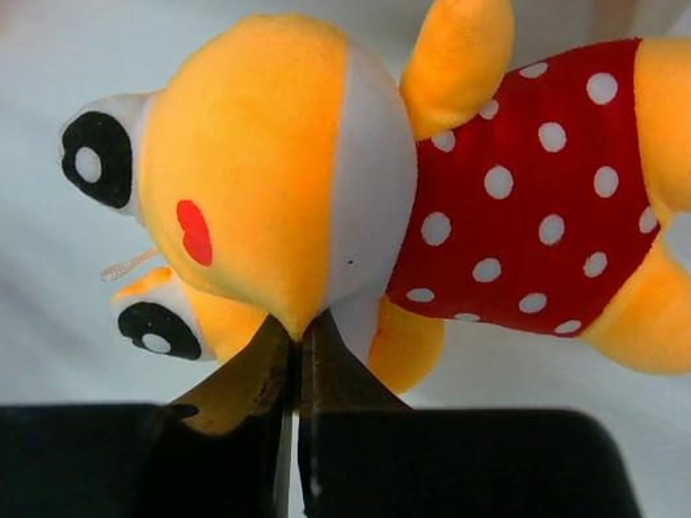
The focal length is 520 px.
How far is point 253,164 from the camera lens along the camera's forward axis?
111 millimetres

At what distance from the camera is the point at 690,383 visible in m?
0.22

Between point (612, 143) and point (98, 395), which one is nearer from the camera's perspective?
point (612, 143)

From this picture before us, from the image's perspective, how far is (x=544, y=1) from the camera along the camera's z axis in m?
0.25

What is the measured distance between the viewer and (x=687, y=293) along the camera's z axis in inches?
6.16

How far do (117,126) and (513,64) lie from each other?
0.20 m

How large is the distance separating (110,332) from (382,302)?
27.3 centimetres

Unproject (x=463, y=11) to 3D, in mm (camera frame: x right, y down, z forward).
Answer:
(26, -55, 115)

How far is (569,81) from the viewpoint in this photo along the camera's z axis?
0.14m

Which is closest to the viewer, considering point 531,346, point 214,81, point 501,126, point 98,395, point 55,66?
point 214,81

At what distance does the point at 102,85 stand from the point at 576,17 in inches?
12.58

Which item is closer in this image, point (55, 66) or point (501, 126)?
point (501, 126)

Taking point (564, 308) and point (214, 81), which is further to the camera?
point (564, 308)

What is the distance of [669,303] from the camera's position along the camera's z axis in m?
0.16

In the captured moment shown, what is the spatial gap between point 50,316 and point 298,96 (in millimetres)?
359

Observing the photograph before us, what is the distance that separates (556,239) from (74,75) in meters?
0.39

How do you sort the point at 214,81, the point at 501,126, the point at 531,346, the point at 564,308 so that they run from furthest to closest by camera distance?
1. the point at 531,346
2. the point at 564,308
3. the point at 501,126
4. the point at 214,81

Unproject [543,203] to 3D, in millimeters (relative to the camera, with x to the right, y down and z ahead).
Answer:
(53, -15, 141)

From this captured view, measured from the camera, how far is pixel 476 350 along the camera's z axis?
25.8cm

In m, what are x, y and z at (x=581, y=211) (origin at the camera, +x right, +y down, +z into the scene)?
(0.065, -0.013, 0.144)

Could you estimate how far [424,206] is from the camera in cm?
13.5

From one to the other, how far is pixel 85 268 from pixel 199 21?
19.4 cm

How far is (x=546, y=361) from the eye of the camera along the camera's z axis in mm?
245
